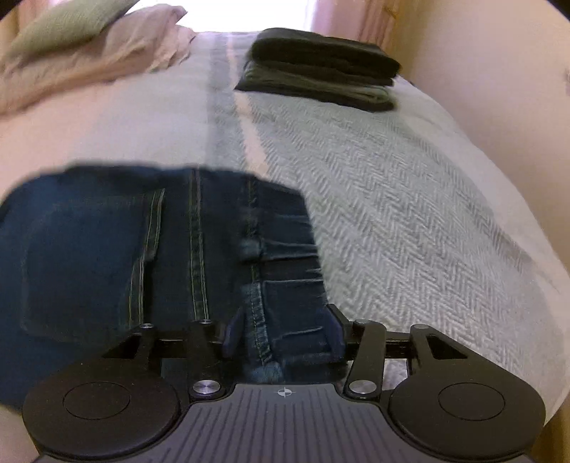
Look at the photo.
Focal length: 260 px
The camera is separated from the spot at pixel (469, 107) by 1.117 m.
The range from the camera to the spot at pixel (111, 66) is 0.456 m.
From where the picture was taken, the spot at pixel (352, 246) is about 0.228 m away.
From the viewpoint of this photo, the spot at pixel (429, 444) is 0.034 m away.
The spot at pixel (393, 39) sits 1.449 m from the camera.
